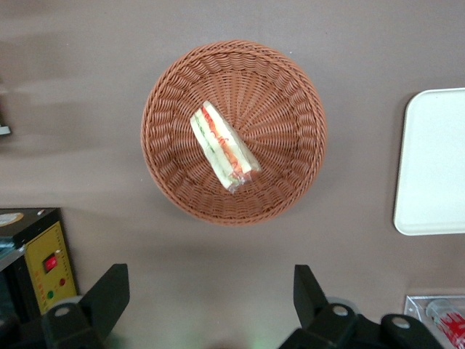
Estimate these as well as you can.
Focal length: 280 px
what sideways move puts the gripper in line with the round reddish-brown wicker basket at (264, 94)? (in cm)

right 6.3 cm

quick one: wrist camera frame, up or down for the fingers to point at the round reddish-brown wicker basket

up

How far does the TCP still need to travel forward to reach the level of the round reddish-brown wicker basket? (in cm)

32.5 cm

